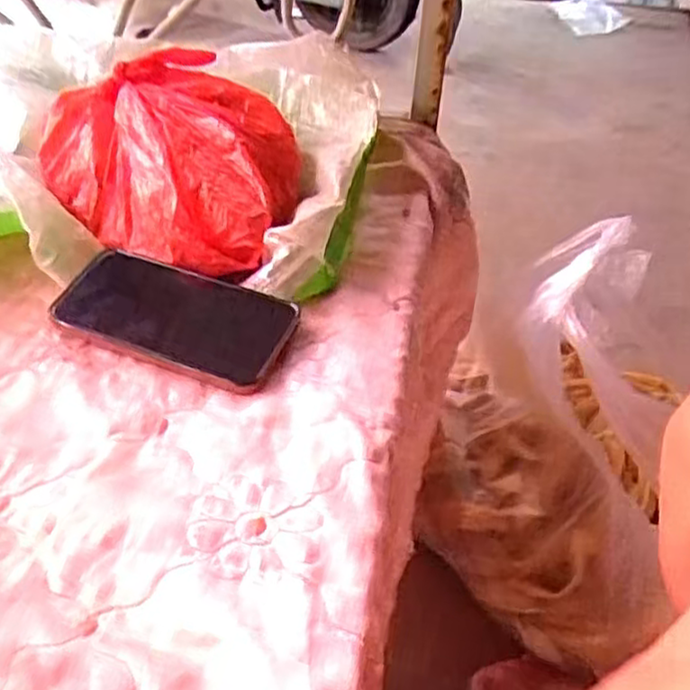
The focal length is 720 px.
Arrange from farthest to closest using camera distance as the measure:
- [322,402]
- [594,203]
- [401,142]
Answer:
[594,203] > [401,142] > [322,402]

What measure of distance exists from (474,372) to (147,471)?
18.77 inches

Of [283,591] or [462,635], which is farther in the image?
[462,635]

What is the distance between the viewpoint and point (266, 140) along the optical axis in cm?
57.6

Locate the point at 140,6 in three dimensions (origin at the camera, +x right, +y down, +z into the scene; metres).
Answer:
(-0.548, -0.904, 1.927)

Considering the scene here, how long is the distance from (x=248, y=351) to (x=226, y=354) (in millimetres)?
14

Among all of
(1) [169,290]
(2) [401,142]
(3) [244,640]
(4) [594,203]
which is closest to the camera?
(3) [244,640]

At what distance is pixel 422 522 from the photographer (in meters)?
0.73

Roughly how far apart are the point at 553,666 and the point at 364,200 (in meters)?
0.45

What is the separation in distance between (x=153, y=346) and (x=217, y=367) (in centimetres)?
4.6

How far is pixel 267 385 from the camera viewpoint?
1.505 feet

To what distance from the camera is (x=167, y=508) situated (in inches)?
15.34

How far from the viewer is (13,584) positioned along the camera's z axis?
35.3 cm

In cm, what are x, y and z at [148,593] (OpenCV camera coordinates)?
(-9.7, 12.3, 35.7)

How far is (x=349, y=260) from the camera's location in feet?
1.82

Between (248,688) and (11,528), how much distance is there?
157 millimetres

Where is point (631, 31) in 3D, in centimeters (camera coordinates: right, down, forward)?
(81.4, -89.1, 204.6)

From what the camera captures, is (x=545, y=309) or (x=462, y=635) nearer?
(x=545, y=309)

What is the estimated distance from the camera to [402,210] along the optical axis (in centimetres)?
62.3

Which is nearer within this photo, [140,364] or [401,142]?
[140,364]

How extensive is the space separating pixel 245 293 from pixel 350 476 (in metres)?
0.16

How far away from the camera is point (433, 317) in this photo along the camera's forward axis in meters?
0.68

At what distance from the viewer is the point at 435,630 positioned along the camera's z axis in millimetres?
711
